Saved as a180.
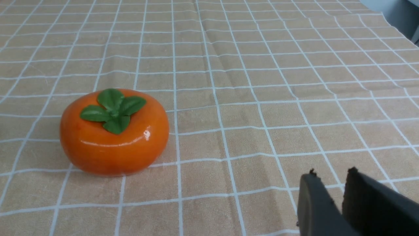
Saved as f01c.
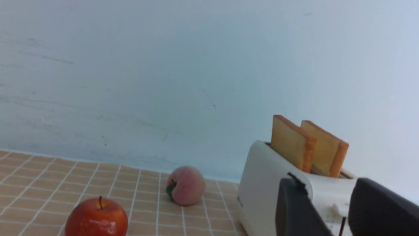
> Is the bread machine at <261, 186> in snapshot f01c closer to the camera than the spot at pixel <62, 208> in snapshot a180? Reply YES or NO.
NO
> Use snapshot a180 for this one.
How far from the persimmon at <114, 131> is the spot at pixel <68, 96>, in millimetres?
Around 157 mm
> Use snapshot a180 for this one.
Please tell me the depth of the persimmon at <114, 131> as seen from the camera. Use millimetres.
Around 231 mm
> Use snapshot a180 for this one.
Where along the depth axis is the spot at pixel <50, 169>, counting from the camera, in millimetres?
Around 267 mm
